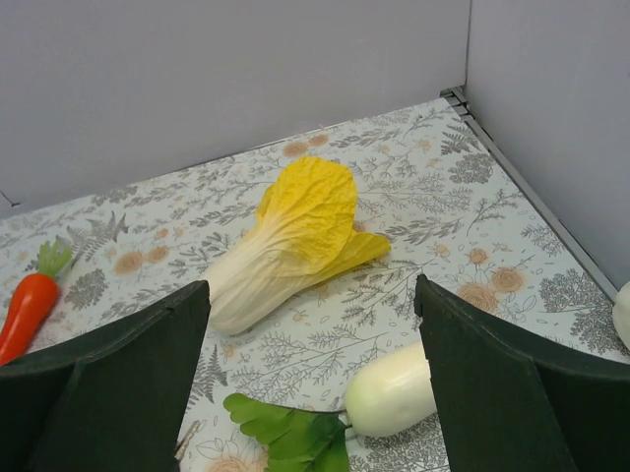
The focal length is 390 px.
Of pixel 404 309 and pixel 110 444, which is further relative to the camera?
pixel 404 309

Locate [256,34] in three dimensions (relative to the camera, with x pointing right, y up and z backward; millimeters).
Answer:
(-81, 283, -528)

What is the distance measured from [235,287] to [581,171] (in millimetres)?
374

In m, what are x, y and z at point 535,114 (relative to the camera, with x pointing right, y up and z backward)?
(0.263, 0.151, -0.458)

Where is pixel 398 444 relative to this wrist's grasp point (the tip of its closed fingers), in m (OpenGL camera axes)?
(0.068, -0.147, -0.162)

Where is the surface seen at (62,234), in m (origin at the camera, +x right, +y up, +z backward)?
(-0.385, 0.009, -0.584)

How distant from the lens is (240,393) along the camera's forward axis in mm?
333

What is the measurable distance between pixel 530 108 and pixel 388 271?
26.9 cm

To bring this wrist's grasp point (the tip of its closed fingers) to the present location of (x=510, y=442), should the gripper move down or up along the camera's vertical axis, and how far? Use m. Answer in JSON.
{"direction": "down", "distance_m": 0.022}

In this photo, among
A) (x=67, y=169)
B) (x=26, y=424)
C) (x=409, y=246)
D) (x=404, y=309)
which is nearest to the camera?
(x=26, y=424)

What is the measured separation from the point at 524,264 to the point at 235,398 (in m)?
0.312

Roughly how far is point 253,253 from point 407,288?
0.535 feet

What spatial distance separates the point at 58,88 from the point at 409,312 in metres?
0.554

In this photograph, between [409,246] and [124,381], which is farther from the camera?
[409,246]

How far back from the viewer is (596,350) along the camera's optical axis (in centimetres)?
32.7

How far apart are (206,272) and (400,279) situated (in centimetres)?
20.1

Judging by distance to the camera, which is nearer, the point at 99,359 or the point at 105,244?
the point at 99,359

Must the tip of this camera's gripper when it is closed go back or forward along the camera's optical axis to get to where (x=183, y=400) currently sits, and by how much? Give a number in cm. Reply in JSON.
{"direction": "back", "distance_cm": 2.9}

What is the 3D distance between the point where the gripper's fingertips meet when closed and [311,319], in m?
0.261

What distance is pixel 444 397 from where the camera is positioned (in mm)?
116

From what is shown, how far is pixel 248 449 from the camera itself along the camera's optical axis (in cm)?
33.1

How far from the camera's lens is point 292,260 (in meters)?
0.379

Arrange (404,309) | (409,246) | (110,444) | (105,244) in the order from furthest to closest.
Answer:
(105,244)
(409,246)
(404,309)
(110,444)

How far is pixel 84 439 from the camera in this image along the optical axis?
7.0 centimetres

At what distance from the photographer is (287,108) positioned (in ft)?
2.011

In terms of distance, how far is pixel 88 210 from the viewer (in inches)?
24.04

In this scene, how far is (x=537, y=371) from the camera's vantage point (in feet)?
0.223
